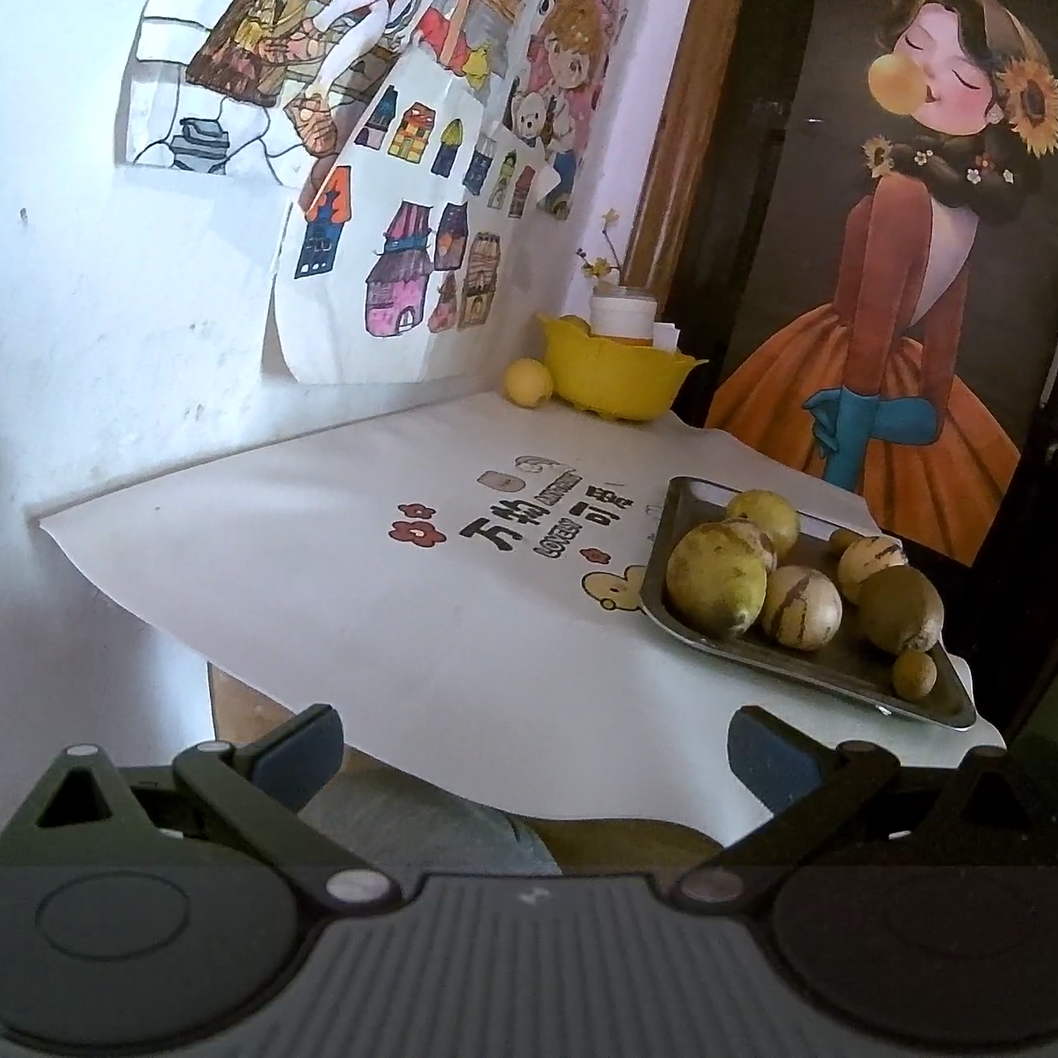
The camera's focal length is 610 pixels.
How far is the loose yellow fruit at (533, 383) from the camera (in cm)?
68.3
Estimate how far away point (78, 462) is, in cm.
23.8
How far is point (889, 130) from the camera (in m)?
0.71
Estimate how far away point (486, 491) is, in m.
0.41
